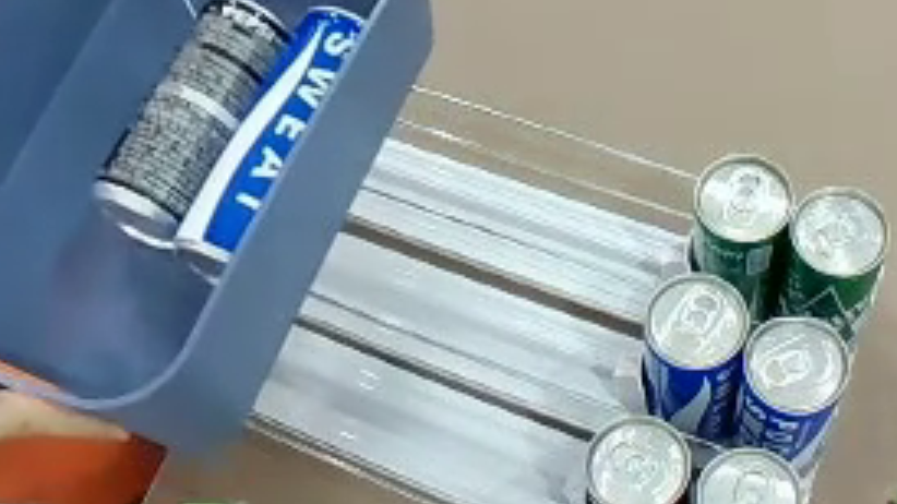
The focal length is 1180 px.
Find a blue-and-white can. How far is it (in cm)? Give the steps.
Position in the image: (800, 364)
Opposite edges: (746, 371), (839, 402)
Apparent size = √((839 − 746)² + (402 − 371)²) = 98 px
Real size ≈ 4.8 cm
Distance = focal length × real size / apparent size = 1180 × 4.8 / 98 = 57.8 cm
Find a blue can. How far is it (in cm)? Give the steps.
Position in the image: (695, 325)
Opposite edges: (645, 347), (742, 363)
Apparent size = √((742 − 645)² + (363 − 347)²) = 98 px
Real size ≈ 4.8 cm
Distance = focal length × real size / apparent size = 1180 × 4.8 / 98 = 57.8 cm
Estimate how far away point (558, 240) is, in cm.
75.3
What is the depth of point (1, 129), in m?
0.55
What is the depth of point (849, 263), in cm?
58.2
